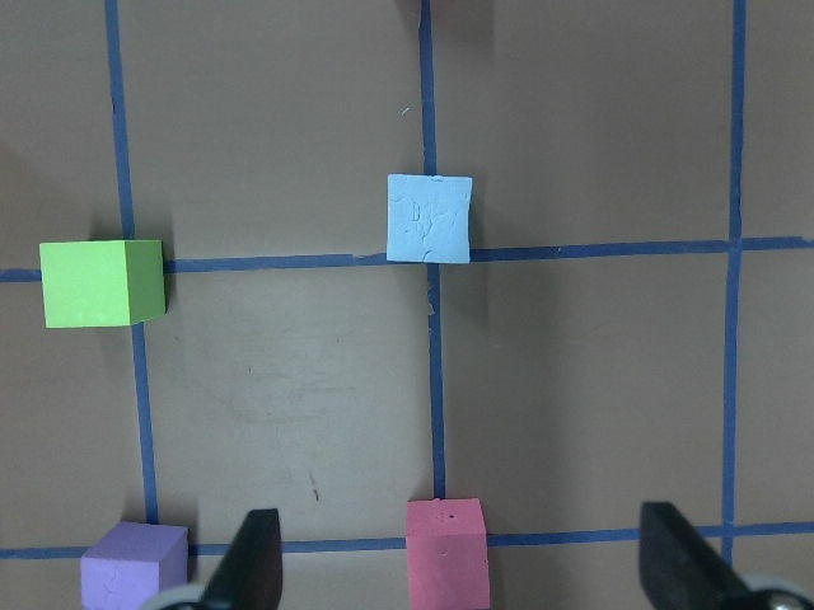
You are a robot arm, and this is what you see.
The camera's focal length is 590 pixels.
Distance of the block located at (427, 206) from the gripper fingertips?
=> 27.7 centimeters
